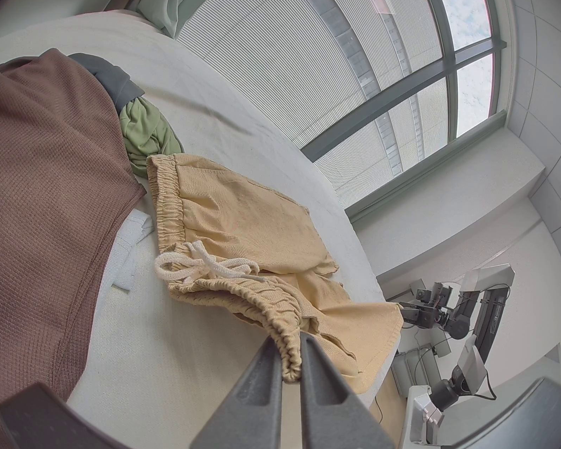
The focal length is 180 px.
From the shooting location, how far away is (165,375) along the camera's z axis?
10.9 centimetres

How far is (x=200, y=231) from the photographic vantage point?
0.197m

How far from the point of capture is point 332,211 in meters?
1.009

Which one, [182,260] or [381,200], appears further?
[381,200]

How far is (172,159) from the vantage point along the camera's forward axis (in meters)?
0.203

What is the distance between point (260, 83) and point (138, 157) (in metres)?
1.134

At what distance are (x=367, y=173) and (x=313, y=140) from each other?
0.760 m

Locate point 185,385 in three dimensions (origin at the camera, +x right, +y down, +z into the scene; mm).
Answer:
(-87, 141, 115)

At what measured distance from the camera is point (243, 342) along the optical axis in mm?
188

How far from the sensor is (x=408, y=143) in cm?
152.9

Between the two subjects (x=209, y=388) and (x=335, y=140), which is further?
(x=335, y=140)

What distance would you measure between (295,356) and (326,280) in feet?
1.107

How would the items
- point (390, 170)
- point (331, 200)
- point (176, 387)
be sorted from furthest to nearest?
point (390, 170)
point (331, 200)
point (176, 387)

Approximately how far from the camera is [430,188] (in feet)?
5.415

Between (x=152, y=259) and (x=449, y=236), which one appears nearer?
(x=152, y=259)

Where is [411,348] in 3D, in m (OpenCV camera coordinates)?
(1.673, 1.556, 1.670)

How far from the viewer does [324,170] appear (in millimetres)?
1701

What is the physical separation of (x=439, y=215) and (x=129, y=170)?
2.307 meters

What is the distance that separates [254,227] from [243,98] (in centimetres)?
87.9

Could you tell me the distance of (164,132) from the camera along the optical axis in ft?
0.703

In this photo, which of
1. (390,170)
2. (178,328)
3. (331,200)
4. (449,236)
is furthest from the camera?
(390,170)

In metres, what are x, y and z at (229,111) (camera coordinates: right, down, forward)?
(-0.167, -0.365, 0.533)

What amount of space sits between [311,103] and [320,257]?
1231 millimetres
